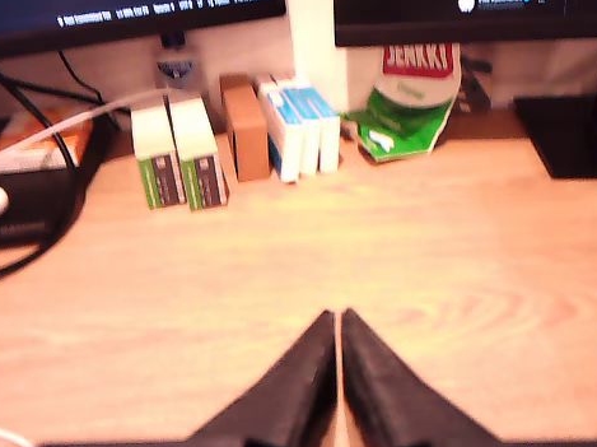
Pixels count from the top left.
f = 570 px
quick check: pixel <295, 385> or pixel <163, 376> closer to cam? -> pixel <295, 385>
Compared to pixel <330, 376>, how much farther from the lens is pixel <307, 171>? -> around 410 millimetres
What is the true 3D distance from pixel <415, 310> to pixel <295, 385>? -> around 273 millimetres
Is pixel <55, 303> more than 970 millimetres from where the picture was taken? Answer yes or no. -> no
